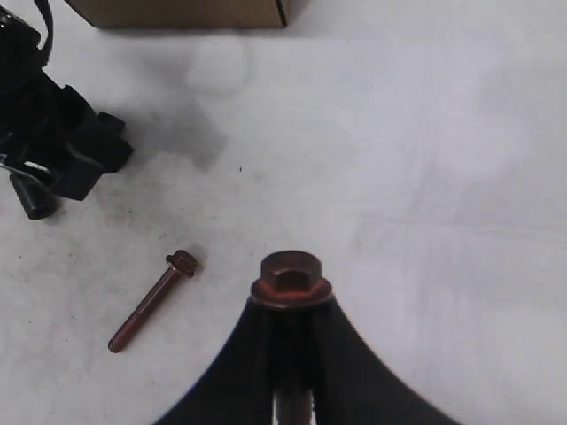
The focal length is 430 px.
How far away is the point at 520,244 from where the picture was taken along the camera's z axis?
23.7 centimetres

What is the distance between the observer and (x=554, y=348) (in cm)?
22.3

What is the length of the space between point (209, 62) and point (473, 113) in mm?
172

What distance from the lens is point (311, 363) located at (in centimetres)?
9.8

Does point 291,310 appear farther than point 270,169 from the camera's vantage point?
No

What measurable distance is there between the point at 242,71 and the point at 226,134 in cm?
4.5

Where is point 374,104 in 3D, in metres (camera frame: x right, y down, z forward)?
(0.056, -0.056, 0.270)

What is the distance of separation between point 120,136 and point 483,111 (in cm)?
22.9

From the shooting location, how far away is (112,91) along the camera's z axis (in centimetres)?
30.2

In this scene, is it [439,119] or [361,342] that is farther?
[439,119]

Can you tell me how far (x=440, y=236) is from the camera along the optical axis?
246mm

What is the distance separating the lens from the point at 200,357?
253mm

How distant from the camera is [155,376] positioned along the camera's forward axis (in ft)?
0.83

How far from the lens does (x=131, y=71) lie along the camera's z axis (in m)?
0.30

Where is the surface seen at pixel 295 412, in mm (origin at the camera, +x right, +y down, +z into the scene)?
(3, 52, 105)

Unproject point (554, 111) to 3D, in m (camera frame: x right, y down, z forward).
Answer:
(0.154, -0.047, 0.250)

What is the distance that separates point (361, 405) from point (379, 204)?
19.4cm

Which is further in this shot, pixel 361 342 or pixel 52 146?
pixel 52 146

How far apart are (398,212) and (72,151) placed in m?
0.19

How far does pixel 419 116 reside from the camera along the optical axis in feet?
0.86
